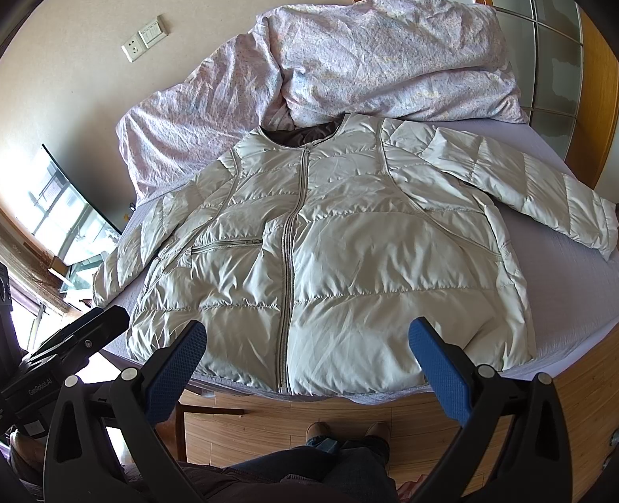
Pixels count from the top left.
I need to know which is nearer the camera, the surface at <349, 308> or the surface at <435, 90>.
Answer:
surface at <349, 308>
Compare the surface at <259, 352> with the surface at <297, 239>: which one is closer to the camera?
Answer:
surface at <259, 352>
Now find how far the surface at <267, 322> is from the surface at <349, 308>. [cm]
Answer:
9
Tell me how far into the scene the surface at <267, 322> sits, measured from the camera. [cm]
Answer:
25
